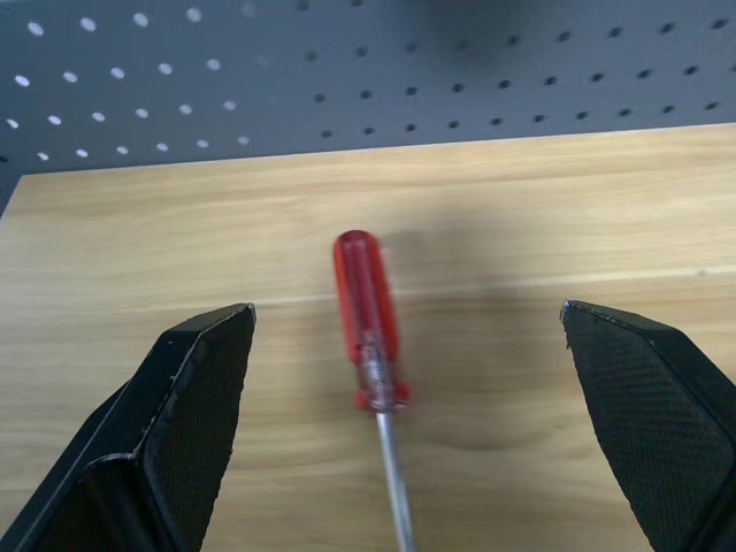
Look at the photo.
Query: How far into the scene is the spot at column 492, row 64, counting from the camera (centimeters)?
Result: Roughly 23.7 centimeters.
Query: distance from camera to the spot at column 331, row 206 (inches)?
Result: Depth: 9.5 inches.
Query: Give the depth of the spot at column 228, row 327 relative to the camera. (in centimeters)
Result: The camera is 8.5 centimeters from the spot at column 228, row 327.
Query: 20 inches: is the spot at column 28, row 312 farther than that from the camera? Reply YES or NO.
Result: NO
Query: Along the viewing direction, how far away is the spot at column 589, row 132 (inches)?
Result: About 10.8 inches.
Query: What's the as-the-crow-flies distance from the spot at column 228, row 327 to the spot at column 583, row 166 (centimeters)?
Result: I'd say 22.4 centimeters.
